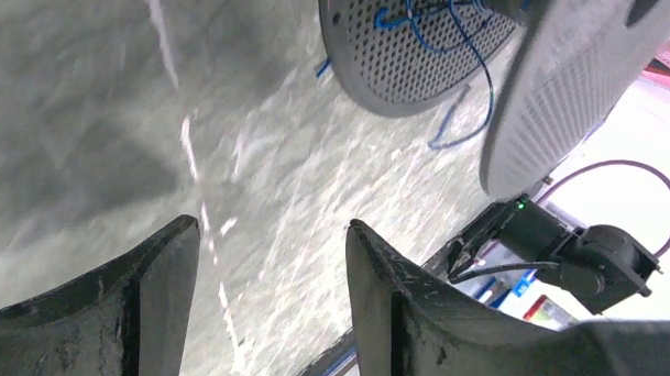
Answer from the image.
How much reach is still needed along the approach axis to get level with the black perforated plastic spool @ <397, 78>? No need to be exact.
roughly 0.08 meters
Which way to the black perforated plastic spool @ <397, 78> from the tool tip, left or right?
right
